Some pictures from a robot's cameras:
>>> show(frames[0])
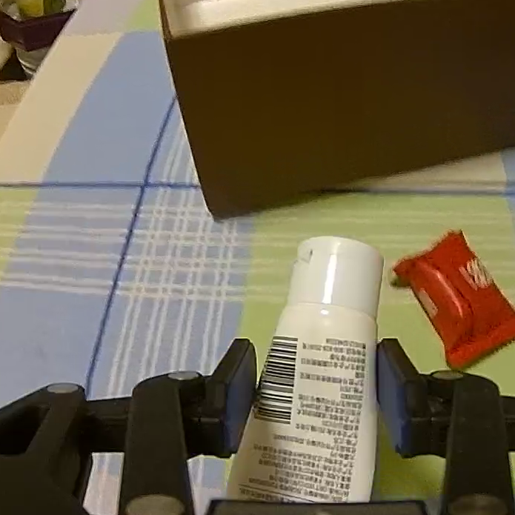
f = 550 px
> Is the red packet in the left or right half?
right
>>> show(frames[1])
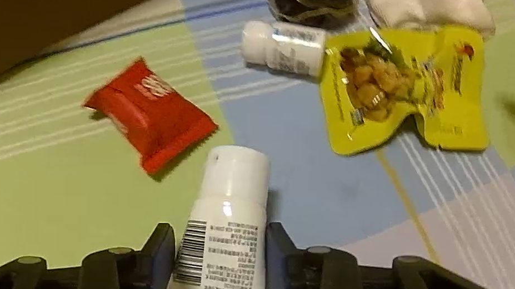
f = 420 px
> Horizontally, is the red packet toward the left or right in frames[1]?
left
